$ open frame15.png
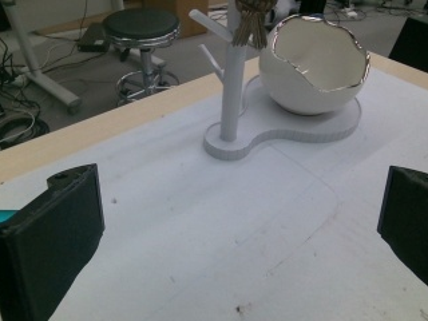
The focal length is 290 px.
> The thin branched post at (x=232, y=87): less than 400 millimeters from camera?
yes
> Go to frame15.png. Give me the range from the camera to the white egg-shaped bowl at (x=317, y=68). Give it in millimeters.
409
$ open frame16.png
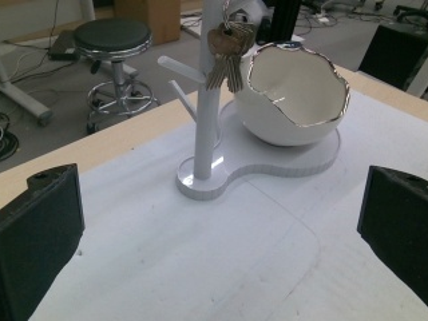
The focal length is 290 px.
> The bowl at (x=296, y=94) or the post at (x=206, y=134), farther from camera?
bowl
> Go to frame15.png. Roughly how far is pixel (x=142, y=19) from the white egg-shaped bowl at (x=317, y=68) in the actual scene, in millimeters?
1039
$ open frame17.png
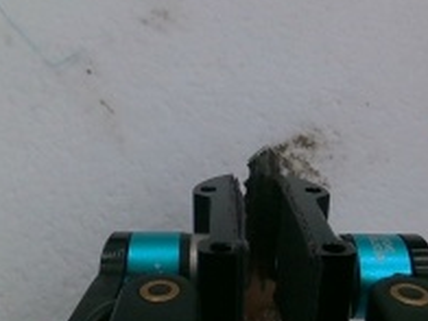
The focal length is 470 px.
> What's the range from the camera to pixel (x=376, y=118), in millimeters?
159
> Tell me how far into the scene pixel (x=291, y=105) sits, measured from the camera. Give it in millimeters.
159
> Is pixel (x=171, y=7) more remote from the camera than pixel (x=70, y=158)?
yes
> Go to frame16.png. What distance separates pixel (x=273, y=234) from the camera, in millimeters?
297
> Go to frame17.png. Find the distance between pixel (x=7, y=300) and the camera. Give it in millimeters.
127
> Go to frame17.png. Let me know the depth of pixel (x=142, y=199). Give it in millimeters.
142
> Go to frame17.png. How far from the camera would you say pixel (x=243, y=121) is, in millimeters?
156
